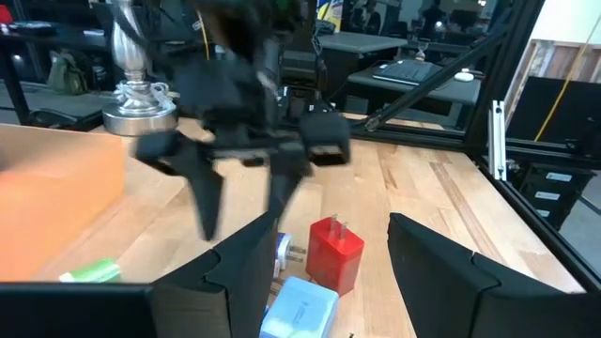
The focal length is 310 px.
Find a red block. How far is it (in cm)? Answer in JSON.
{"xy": [334, 244], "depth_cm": 25.9}
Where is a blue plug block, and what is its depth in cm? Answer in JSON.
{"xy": [299, 318], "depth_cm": 22.7}
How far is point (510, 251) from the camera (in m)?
0.363
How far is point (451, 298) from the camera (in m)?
0.067
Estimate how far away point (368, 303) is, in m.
0.276
